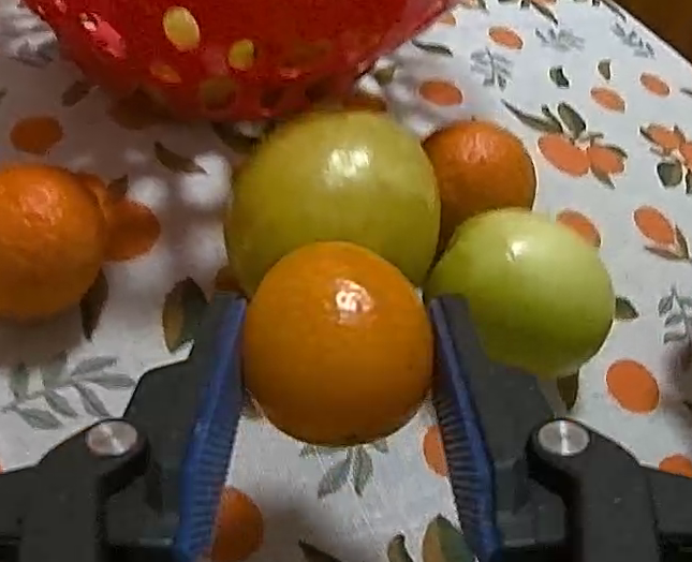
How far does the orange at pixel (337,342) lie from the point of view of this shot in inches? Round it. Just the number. 4
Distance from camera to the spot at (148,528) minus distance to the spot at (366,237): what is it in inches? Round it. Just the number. -3
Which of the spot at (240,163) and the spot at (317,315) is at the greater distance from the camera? spot at (240,163)
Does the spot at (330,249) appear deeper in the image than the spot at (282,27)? No.
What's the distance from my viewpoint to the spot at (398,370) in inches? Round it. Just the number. 4
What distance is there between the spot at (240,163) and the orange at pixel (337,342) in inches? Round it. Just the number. 6
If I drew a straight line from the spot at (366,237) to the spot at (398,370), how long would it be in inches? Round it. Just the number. 2
